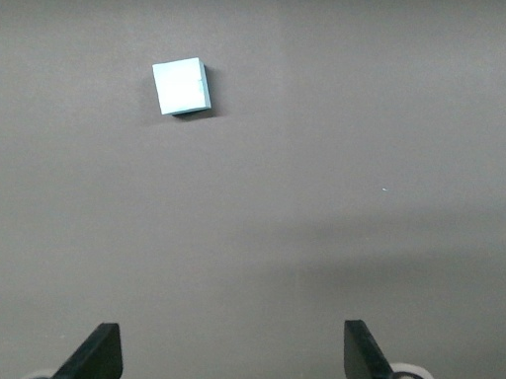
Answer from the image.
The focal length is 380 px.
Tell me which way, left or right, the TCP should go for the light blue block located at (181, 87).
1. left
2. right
1

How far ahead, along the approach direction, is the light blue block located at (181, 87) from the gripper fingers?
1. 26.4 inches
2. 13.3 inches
2

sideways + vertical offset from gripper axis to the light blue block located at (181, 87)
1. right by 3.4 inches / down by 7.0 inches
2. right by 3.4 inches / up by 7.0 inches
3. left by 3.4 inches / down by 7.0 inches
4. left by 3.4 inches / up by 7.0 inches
4

